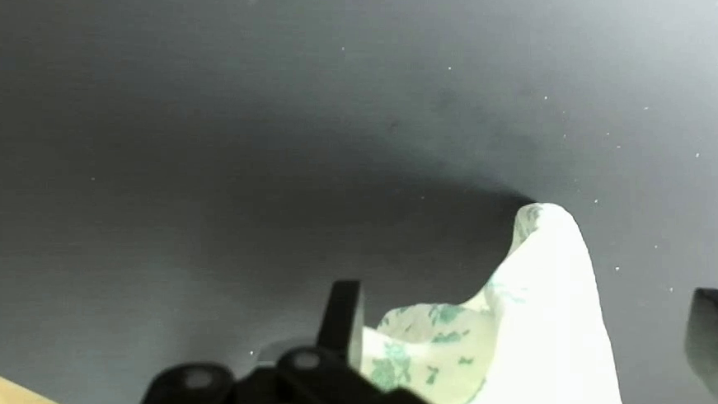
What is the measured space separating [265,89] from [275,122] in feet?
0.07

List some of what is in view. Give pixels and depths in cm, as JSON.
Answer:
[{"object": "cloth", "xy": [560, 342], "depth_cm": 23.0}]

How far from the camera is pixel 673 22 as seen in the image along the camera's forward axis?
1.215 ft

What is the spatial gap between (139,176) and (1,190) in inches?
3.92

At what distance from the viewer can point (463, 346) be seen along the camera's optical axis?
0.23 metres

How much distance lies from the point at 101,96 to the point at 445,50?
22.7 cm

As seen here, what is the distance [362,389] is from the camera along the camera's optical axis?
0.335 feet

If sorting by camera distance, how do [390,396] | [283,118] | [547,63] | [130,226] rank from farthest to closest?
[130,226] > [283,118] > [547,63] > [390,396]

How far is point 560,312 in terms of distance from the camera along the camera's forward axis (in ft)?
0.79

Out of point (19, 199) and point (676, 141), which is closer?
point (676, 141)

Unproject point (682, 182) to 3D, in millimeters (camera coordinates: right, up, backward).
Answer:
(225, 14, -403)

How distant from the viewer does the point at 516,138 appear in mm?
403

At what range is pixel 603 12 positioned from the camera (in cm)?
37.2

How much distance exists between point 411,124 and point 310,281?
141 mm

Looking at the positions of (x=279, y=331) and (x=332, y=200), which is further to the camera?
(x=279, y=331)

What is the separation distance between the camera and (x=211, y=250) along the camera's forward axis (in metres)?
0.45

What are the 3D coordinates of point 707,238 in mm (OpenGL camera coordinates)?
(252, -26, -416)

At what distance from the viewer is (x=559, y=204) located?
416mm
